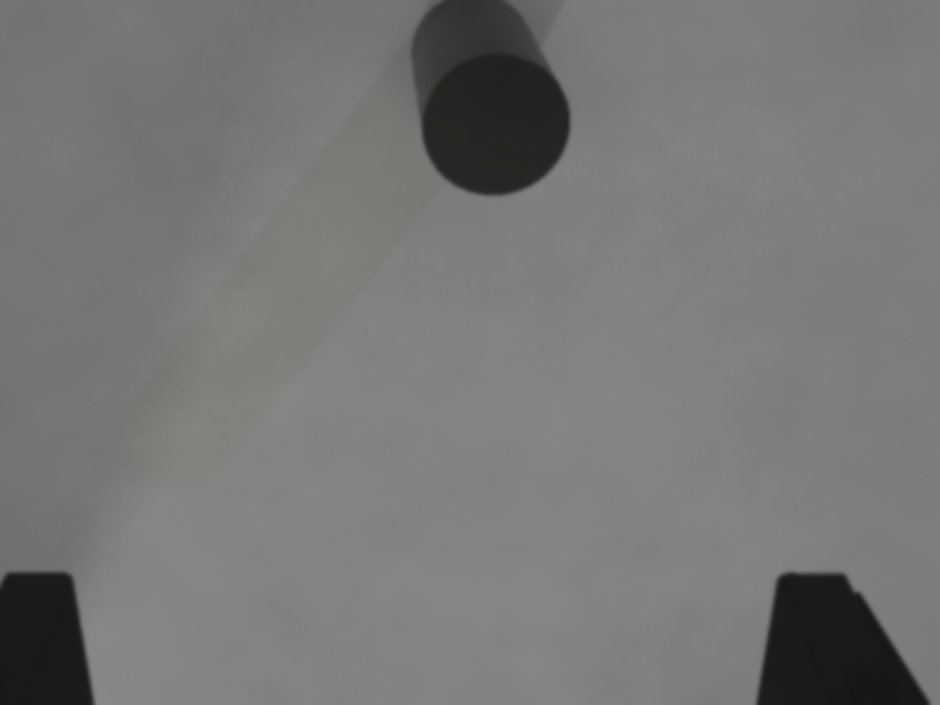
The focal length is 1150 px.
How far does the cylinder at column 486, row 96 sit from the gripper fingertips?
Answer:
Close to 10.0 centimeters.
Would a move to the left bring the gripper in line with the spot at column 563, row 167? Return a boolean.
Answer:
false
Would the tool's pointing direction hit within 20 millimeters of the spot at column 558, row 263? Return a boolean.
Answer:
false
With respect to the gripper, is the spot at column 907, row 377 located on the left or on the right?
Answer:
From what I can see, right.
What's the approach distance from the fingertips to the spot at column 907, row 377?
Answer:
Approximately 14.8 centimeters.
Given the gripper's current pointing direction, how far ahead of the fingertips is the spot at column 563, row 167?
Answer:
14.5 centimeters ahead.
